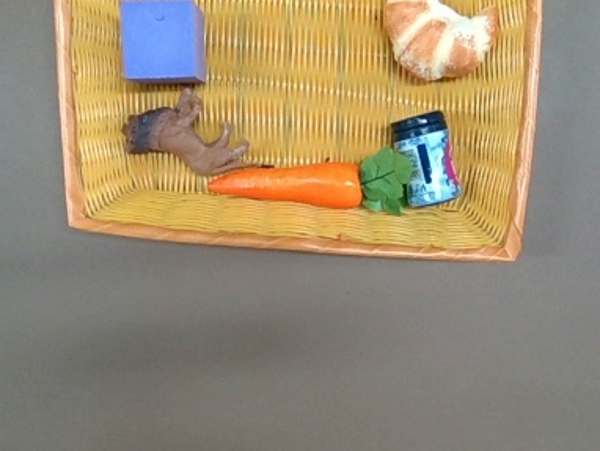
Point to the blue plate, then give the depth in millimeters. I don't see a blue plate.
what is distance of the yellow tray @ (x=299, y=208) to the camera
Tell me briefly. Roughly 561 millimetres.
I'd like to know the distance between the surface at (x=322, y=308) and the surface at (x=2, y=442). Tell me briefly. About 354 millimetres.
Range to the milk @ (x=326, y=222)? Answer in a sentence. I'd need a view that shows the milk, and this one doesn't.
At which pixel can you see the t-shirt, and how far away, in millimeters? The camera can't see the t-shirt from here.
